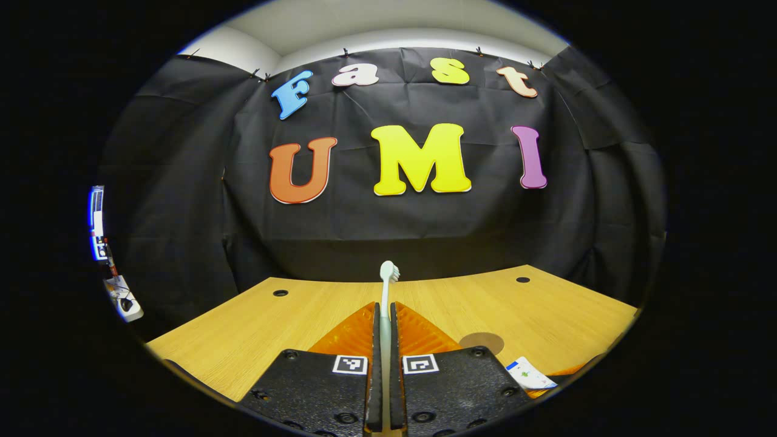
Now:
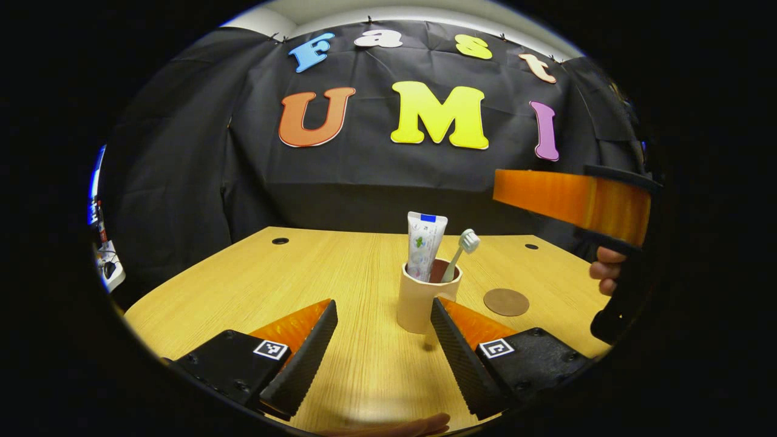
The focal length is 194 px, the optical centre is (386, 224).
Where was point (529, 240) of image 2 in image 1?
[522, 271]
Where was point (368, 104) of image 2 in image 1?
[350, 155]
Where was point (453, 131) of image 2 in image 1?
[434, 176]
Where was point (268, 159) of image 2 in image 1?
[262, 215]
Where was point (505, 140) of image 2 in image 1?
[488, 177]
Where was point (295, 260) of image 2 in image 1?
[294, 310]
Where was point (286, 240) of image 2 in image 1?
[286, 292]
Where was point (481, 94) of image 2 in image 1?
[460, 130]
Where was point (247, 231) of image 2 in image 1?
[251, 281]
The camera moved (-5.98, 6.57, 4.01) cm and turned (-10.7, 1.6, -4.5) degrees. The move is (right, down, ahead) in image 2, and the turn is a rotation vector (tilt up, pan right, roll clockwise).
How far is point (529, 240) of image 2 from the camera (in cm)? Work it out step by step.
In image 1: (522, 271)
Lens distortion: too large to triangulate
Depth ~ 58.9 cm
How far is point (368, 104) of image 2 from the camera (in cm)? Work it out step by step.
In image 1: (350, 155)
Lens distortion: too large to triangulate
Depth ~ 54.5 cm
